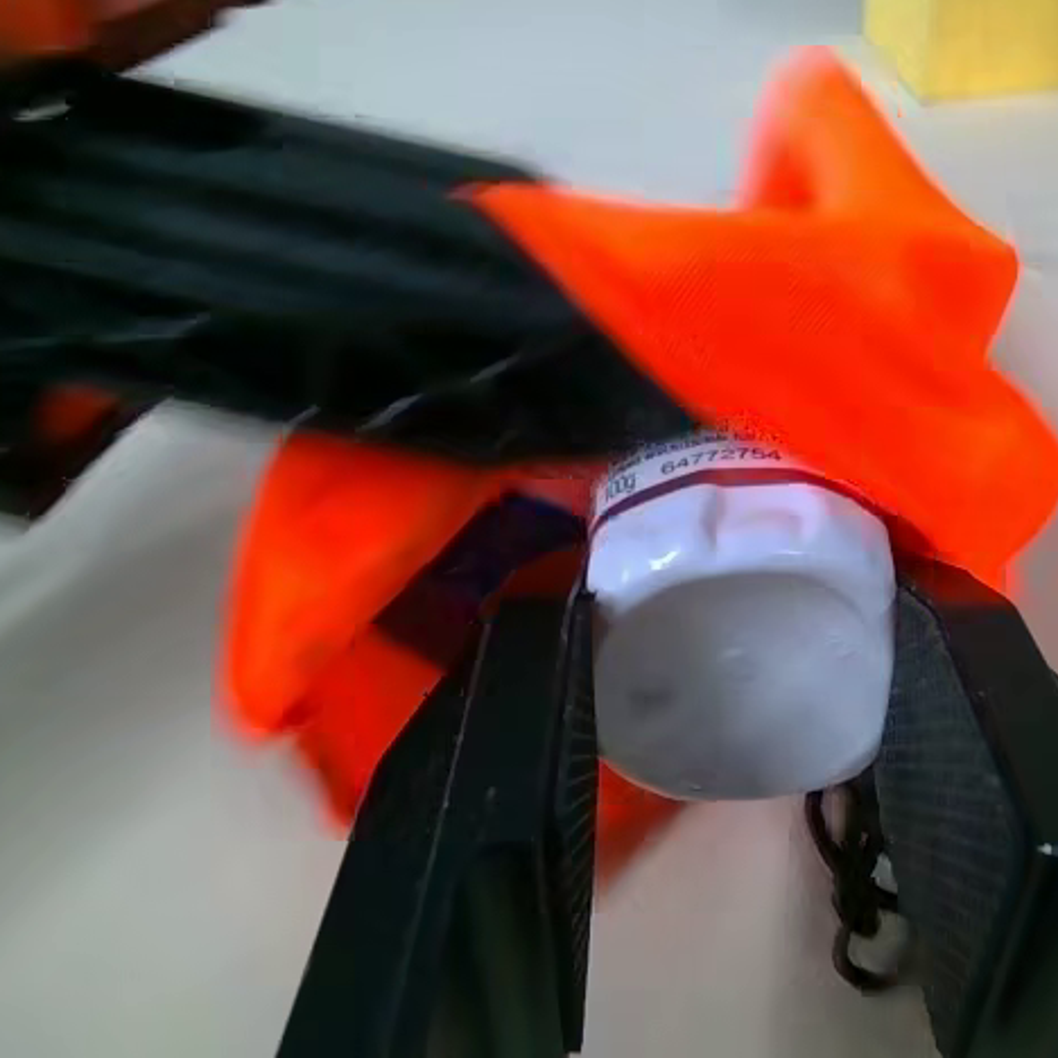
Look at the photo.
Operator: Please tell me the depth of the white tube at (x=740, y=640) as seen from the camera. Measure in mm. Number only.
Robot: 80
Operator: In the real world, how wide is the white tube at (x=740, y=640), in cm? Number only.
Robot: 2.6
